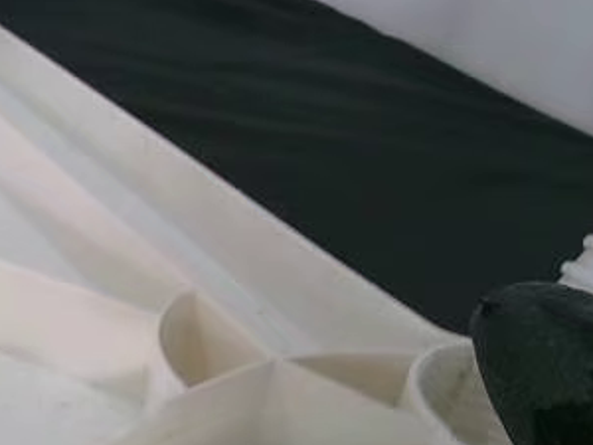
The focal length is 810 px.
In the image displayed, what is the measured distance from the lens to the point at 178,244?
11.74 inches

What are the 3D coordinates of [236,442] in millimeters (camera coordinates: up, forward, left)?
(-60, 216, 17)

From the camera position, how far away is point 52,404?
225 millimetres

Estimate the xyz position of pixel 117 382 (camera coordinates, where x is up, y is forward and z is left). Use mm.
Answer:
(-48, 233, 54)

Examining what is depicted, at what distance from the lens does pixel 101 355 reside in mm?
234

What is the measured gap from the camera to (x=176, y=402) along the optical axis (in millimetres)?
206

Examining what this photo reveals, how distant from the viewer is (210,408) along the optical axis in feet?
0.703

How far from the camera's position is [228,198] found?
0.294 metres

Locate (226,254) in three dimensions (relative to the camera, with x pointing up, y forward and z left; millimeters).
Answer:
(-12, 292, 26)

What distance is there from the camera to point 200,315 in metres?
0.252

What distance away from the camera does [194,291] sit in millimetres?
256

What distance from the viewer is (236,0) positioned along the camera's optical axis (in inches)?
31.49
